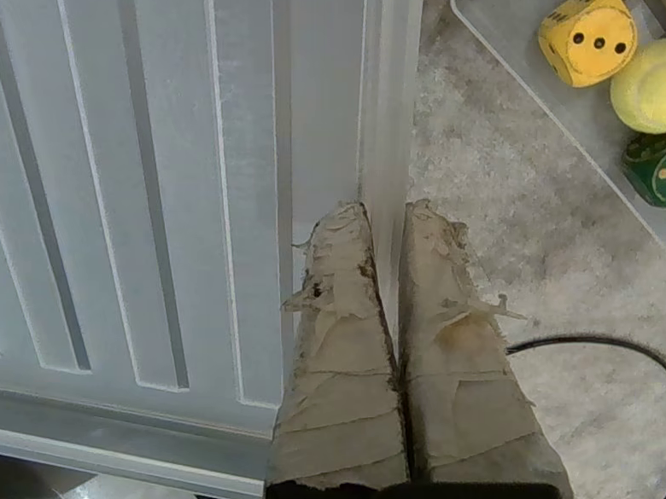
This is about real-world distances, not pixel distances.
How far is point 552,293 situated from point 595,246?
59 mm

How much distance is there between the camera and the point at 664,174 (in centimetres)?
40.5

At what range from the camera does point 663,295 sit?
0.515 m

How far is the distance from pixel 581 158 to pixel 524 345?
0.637 feet

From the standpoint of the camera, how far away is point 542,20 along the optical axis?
416 mm

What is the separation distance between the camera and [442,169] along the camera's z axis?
1.543 feet

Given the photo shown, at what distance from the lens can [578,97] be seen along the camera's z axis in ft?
1.442

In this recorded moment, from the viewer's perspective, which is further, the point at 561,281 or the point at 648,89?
the point at 561,281

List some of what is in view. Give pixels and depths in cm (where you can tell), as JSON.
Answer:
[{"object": "dice", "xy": [589, 37], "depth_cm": 37.1}, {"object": "clear box", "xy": [513, 5]}]

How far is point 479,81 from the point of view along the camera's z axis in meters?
0.438

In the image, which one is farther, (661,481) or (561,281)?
(661,481)

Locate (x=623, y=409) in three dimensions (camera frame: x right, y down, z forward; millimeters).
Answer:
(308, 169, 579)

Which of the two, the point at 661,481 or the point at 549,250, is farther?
the point at 661,481

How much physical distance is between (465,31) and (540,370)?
340 millimetres

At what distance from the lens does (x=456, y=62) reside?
432mm

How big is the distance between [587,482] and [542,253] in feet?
1.023

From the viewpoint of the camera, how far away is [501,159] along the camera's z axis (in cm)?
46.5

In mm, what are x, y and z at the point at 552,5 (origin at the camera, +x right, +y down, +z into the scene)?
(164, -182, 412)
